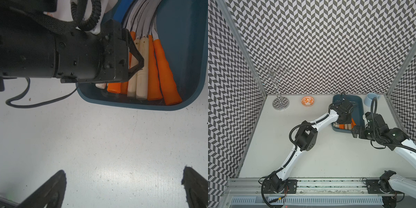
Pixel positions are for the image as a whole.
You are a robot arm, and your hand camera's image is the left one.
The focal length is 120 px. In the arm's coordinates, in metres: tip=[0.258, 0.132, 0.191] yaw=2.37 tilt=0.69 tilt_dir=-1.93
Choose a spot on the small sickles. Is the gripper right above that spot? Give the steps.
Small sickles: pixel (149, 68)
Going straight down, the gripper lands at: (140, 143)
Error right in the image: about 0.026 m
Error up in the image: about 0.152 m
Image right, in the arm's axes = (cos(yaw), sin(yaw)) = (cos(2.37), sin(2.37)) = (-0.717, 0.697)
Image up, in the arm's axes = (-sin(yaw), cos(yaw)) = (-0.697, -0.717)
Move = error right * image right + error up * image up = 0.026 * (-0.717, 0.697) + 0.152 * (-0.697, -0.717) = (-0.125, -0.091) m
Goal = tip + move = (0.258, 0.132) + (-0.125, -0.091) = (0.133, 0.041) m
Distance to move = sqrt((-0.125)^2 + (-0.091)^2) = 0.155 m
Lined up (within 0.02 m)? 0.155 >= 0.02, so no
